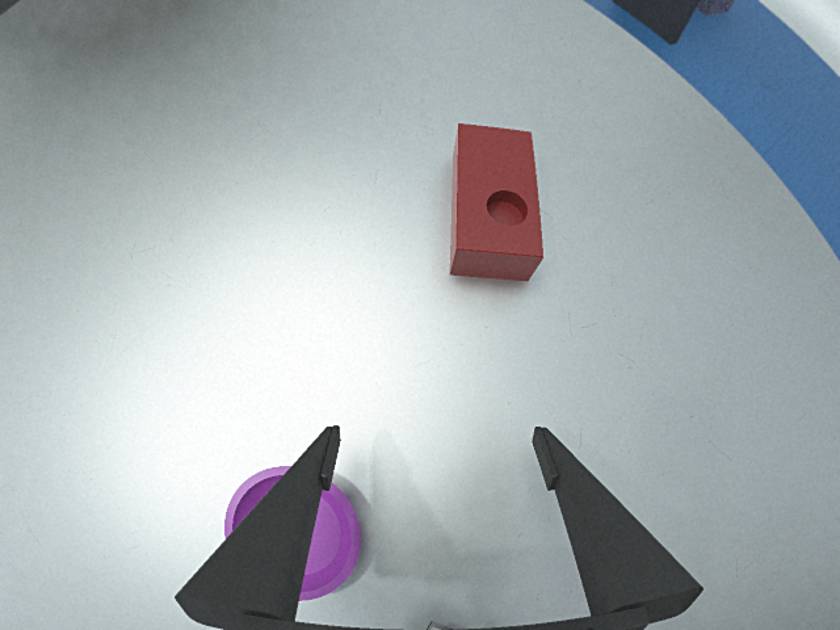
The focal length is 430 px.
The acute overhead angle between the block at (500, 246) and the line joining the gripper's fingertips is 87°.
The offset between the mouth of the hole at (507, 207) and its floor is 10mm.
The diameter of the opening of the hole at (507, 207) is 21mm.
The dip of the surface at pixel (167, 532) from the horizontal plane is 0°.
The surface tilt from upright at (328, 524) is 90°.
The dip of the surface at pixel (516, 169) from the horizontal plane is 0°.
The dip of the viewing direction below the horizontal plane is 70°.
